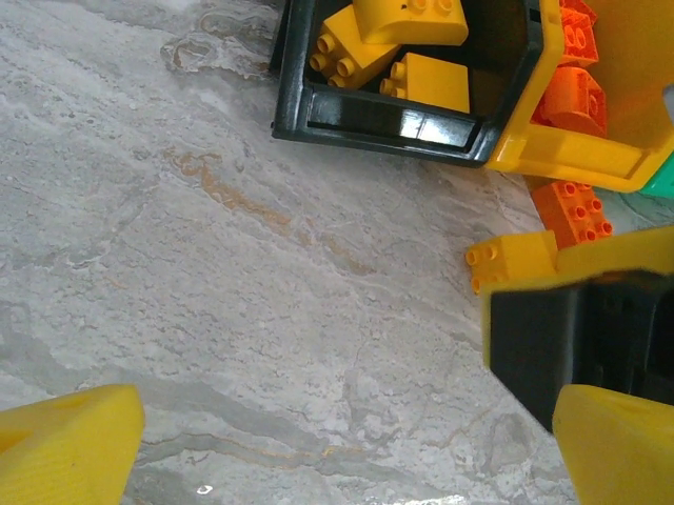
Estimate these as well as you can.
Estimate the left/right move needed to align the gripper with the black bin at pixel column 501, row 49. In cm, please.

8.0 centimetres right

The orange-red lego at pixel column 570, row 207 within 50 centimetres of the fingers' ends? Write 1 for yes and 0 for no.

1

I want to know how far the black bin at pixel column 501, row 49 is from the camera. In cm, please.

21.5 centimetres

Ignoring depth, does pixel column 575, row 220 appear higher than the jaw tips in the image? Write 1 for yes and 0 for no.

1

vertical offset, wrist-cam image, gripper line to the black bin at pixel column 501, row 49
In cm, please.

7.5 centimetres up

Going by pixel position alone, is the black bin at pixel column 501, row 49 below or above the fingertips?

above

